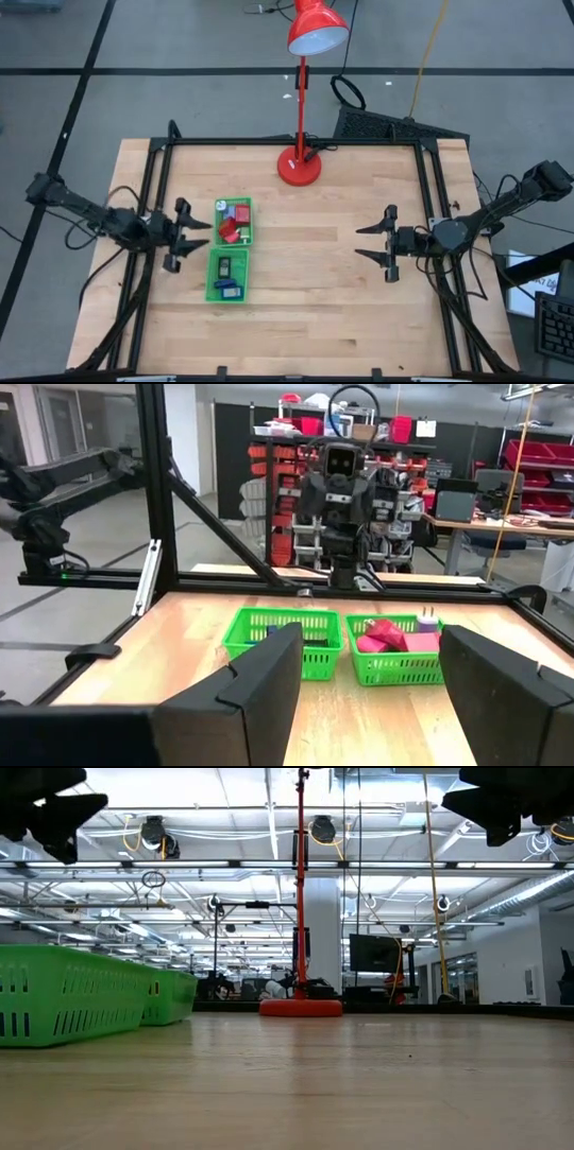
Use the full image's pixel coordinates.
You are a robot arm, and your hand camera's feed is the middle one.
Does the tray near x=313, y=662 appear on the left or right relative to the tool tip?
left

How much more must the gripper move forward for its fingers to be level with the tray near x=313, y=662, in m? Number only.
0.277

